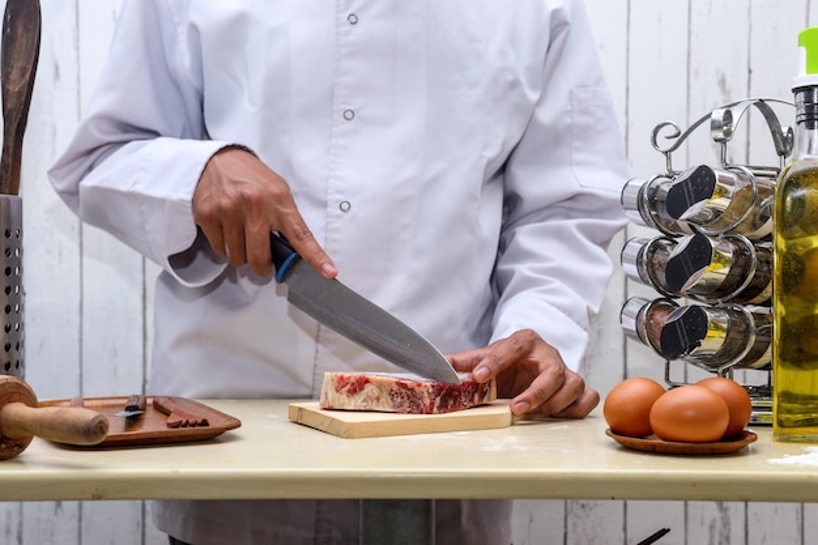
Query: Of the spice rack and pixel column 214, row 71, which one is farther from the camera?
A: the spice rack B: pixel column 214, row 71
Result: B
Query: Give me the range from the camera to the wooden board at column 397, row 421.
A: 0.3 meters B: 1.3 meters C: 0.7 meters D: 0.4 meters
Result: B
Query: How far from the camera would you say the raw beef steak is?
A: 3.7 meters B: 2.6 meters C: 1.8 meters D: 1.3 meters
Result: D
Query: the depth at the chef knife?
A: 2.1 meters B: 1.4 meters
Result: B
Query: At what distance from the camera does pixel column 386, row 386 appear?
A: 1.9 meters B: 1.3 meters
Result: B
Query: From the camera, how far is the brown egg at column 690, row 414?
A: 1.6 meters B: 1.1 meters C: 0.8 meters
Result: B
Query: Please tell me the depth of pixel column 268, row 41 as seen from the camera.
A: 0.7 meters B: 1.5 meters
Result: B
